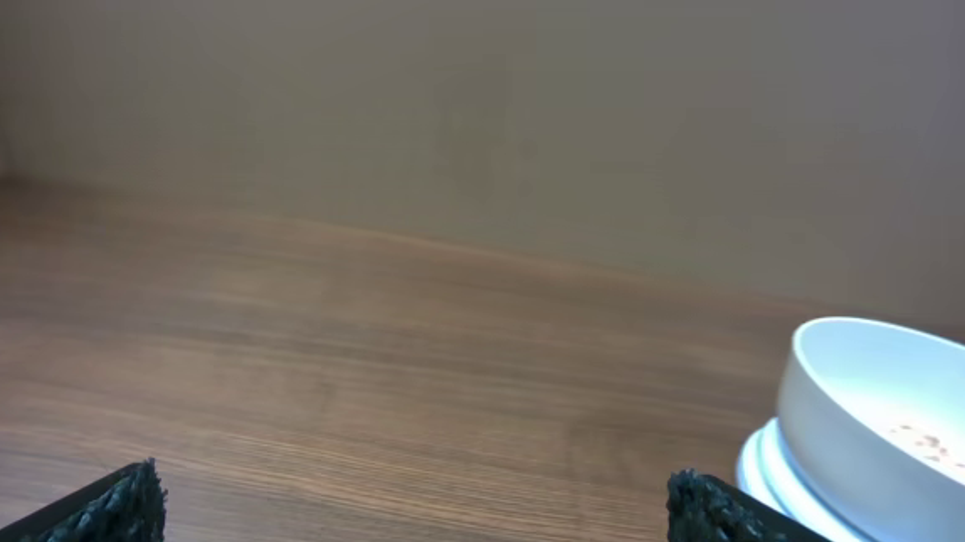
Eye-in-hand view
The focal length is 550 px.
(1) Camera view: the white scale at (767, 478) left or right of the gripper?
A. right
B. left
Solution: A. right
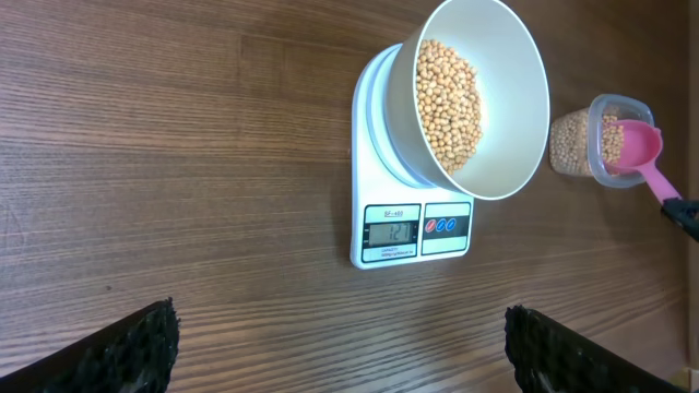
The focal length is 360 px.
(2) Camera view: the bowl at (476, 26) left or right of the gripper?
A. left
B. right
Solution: B. right
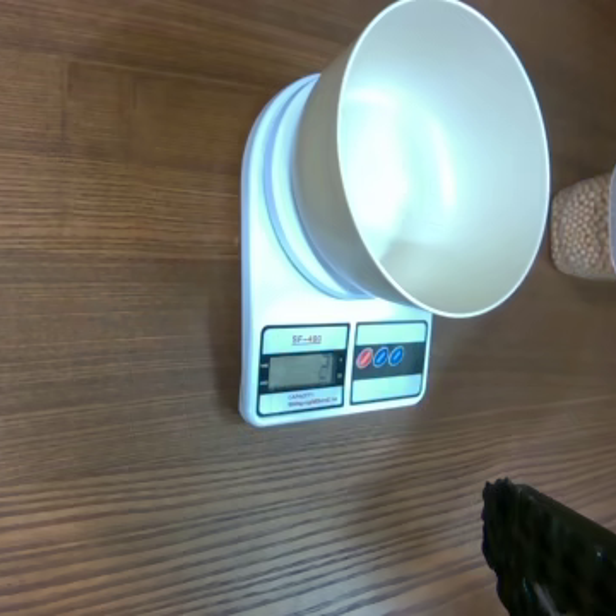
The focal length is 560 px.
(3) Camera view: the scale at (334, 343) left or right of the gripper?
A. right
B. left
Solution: A. right
